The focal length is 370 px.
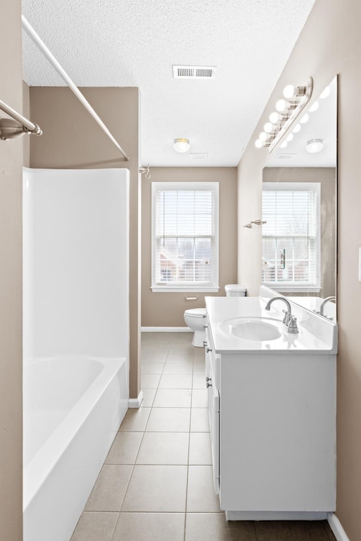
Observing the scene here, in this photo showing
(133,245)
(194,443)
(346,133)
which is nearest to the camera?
(346,133)

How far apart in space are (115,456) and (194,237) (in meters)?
3.55

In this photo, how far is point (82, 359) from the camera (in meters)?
2.65

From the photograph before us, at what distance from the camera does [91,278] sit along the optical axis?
8.75 feet

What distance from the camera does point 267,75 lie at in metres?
2.56

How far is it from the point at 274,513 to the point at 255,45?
2495 millimetres

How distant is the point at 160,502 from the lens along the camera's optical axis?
1824mm

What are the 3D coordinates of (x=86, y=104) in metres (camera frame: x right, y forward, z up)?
(-0.53, 2.04, 0.93)

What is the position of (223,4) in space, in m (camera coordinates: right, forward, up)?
(0.22, 1.82, 1.35)

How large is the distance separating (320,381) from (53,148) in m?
2.40

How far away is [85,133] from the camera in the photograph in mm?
2755

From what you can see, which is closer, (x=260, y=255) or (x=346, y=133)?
(x=346, y=133)

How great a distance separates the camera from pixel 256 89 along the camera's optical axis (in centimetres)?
279

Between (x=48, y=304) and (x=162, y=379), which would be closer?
(x=48, y=304)

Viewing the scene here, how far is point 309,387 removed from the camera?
5.24ft

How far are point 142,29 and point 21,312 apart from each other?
1766 millimetres

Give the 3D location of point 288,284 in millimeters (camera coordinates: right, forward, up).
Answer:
(705, 2390, -88)

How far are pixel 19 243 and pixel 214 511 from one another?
1514mm

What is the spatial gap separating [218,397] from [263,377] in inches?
9.0

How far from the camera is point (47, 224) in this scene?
8.78 ft

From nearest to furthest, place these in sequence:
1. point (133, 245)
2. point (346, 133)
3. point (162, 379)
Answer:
point (346, 133) < point (133, 245) < point (162, 379)

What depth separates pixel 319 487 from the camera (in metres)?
1.59

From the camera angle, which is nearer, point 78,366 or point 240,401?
point 240,401
